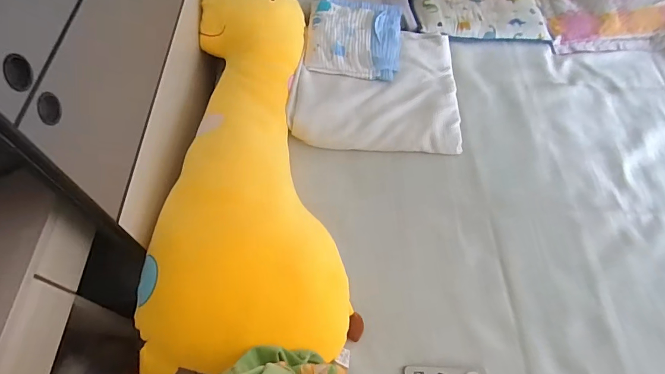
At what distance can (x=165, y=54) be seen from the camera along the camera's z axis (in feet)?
2.72

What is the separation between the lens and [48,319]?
0.59m

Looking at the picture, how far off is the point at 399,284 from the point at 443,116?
495 mm

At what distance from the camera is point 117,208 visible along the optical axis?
648 millimetres

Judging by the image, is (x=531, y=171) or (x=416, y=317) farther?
(x=531, y=171)

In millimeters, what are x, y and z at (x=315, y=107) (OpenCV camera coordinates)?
(-46, -214, 1007)

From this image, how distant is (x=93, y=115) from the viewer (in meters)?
0.65

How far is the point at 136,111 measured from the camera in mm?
722

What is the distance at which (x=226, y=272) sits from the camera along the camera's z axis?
26.62 inches

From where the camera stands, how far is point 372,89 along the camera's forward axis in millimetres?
1090

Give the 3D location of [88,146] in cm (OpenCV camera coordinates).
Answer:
(-41.7, -6.9, 64.0)

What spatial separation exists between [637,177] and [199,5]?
52.86 inches

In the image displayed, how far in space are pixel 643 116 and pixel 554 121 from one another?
295 millimetres

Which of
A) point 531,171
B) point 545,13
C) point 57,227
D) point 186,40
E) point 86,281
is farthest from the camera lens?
point 545,13

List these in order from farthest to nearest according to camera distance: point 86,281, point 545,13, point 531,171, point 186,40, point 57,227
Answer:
point 545,13
point 531,171
point 186,40
point 86,281
point 57,227

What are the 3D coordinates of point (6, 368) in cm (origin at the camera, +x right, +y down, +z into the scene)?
(-44.4, 24.8, 51.3)

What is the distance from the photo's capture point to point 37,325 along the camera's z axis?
1.868 ft

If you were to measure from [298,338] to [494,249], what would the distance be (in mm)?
537

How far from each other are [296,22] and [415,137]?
1.611ft

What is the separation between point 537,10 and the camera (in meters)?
1.31

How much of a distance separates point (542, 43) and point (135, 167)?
1.34 metres

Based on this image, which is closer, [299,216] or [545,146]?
[299,216]

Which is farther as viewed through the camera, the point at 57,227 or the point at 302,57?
the point at 302,57
